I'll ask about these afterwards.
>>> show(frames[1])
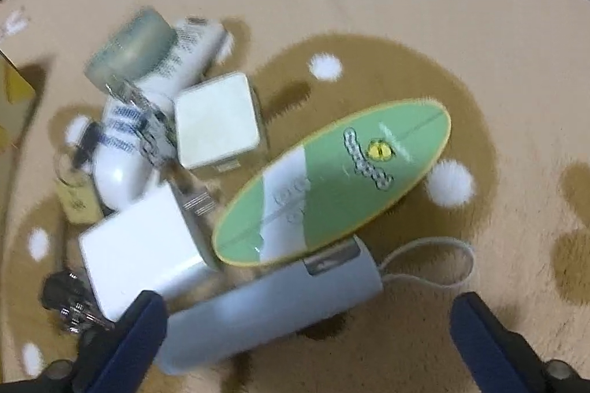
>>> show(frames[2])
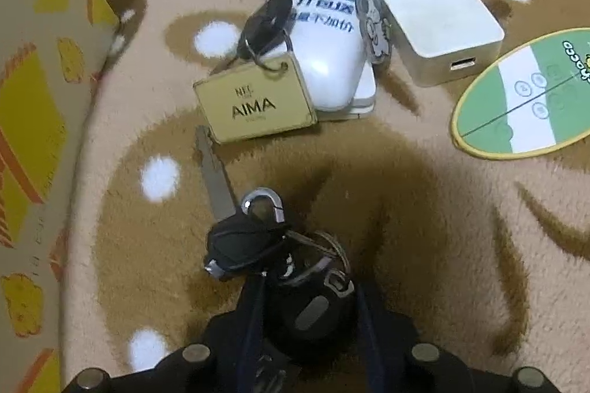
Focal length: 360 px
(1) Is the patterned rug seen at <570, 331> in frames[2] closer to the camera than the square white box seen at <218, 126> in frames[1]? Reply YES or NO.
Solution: YES
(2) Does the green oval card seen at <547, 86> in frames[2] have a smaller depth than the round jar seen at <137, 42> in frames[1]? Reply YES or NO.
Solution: YES
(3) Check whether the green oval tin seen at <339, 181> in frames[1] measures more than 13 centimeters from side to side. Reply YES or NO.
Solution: NO
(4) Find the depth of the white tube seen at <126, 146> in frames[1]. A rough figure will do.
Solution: 17 centimeters
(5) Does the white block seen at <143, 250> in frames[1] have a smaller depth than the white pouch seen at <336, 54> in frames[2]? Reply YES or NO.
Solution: NO
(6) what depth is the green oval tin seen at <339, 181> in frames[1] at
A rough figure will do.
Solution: 18 centimeters
